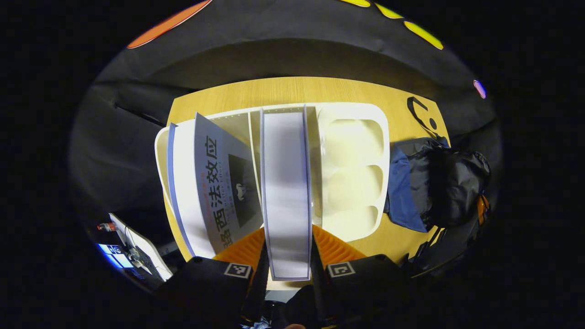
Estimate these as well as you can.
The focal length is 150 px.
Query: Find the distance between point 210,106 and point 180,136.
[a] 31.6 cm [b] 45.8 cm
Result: a
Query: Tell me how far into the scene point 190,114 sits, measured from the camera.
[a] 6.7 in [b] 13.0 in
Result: b
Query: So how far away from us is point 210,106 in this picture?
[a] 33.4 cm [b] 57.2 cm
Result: a
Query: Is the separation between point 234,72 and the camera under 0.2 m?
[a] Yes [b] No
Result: b
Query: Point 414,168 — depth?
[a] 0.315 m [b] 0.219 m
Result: a
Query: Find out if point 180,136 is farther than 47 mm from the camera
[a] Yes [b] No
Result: a
